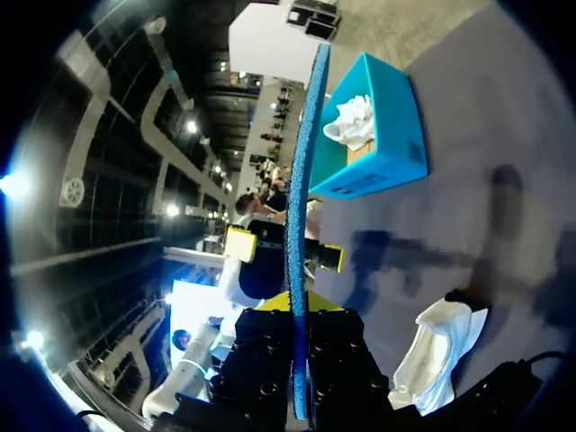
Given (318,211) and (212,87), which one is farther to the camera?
(212,87)

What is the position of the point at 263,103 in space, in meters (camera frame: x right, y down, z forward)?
(-1.491, -4.694, 6.439)

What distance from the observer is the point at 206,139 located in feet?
21.81

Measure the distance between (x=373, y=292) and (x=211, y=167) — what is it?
7.84 m

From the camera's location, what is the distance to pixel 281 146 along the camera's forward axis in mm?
6895

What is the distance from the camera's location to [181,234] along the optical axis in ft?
20.21

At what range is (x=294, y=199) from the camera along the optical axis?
0.08 meters

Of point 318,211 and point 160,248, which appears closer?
point 318,211

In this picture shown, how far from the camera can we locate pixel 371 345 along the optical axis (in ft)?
1.28

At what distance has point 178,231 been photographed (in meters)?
6.09

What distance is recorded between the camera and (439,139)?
0.28 meters

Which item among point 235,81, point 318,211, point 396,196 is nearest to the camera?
point 396,196

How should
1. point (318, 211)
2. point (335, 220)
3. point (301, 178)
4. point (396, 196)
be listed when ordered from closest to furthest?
point (301, 178) < point (396, 196) < point (335, 220) < point (318, 211)

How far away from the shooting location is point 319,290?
78.2 centimetres

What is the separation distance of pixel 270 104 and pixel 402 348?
26.417ft

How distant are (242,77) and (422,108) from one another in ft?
25.34

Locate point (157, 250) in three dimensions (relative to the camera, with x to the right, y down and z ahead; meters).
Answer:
(-4.841, 0.996, 5.054)

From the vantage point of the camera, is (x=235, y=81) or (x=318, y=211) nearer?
(x=318, y=211)

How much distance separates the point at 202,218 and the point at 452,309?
765.1 centimetres

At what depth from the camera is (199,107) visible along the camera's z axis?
5.86 meters

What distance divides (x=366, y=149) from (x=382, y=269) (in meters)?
0.36

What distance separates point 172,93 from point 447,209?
282.67 inches

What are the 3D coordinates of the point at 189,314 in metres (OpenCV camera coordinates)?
(-1.063, 0.892, 1.427)
